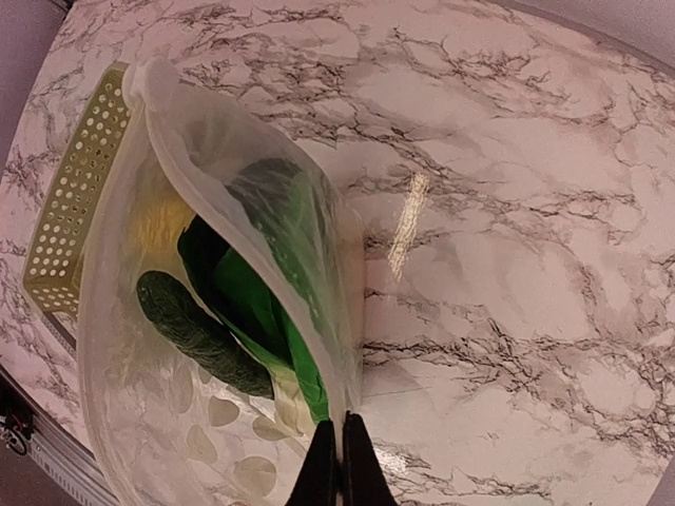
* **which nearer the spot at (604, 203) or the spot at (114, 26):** The spot at (604, 203)
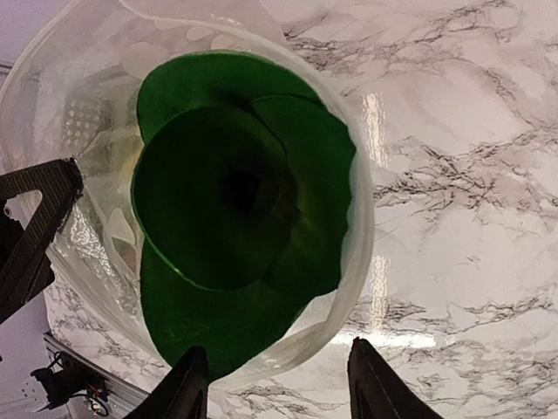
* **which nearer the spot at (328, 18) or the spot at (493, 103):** The spot at (493, 103)
